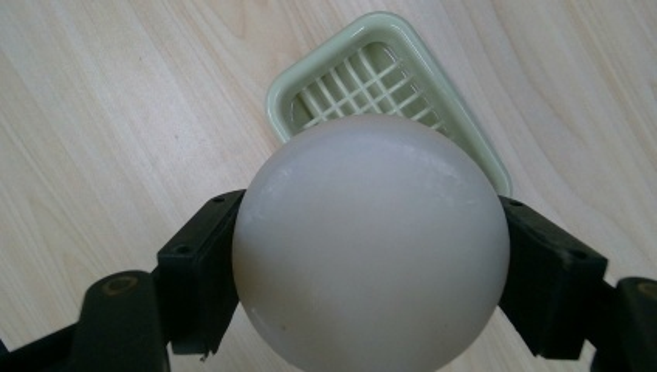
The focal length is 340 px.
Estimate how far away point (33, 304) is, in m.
0.218
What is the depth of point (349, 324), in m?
0.075
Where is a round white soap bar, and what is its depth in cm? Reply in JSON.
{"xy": [371, 244], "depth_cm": 7.2}
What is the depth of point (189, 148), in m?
0.204
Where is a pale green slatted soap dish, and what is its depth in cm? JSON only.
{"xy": [371, 73], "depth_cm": 17.9}
